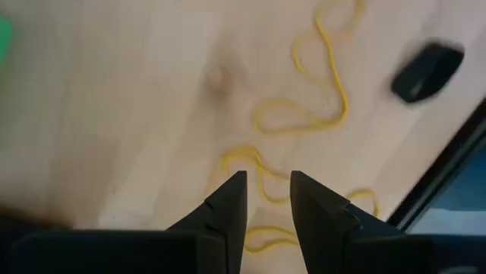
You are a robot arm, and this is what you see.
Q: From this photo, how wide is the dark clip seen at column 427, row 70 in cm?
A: 3.1 centimeters
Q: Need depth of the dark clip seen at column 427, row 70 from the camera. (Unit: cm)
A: 18.6 centimeters
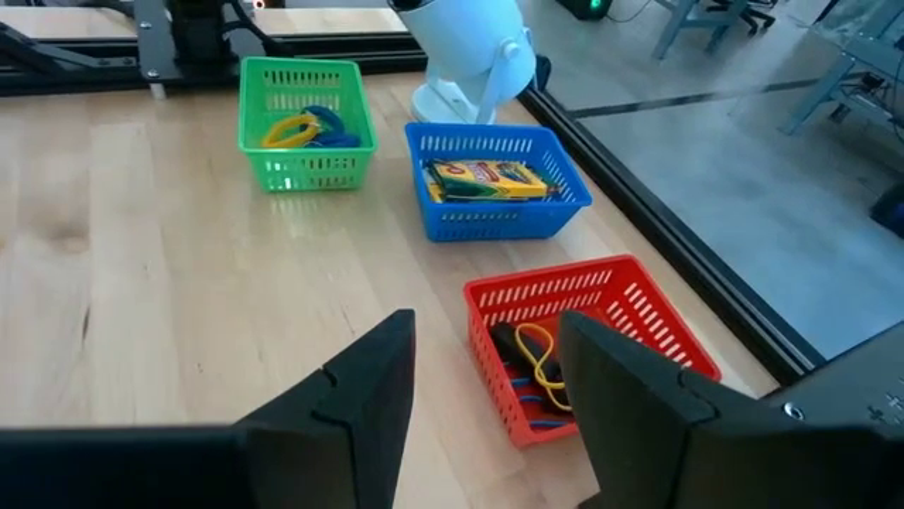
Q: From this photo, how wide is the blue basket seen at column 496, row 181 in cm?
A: 15.5 centimeters
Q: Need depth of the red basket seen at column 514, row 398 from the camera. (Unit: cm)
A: 26.9 centimeters
